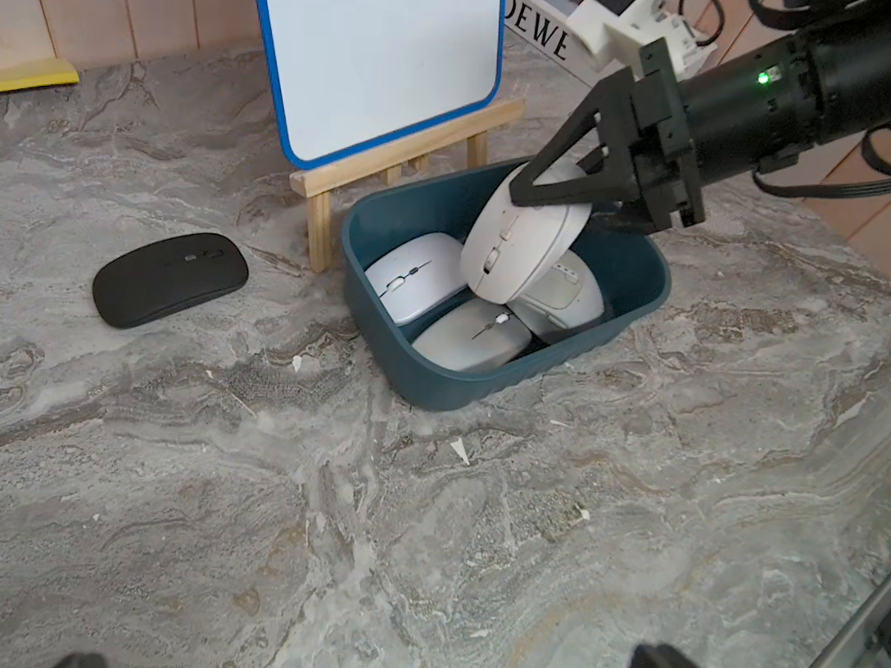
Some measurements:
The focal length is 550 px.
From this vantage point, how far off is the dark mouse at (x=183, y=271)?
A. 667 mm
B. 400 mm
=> B
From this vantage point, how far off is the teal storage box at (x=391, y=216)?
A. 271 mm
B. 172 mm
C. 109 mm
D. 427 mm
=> D
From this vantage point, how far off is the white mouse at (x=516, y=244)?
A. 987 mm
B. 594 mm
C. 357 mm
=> C
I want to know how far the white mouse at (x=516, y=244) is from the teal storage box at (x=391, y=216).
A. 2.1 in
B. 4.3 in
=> B
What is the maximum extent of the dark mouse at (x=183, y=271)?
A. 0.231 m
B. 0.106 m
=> B
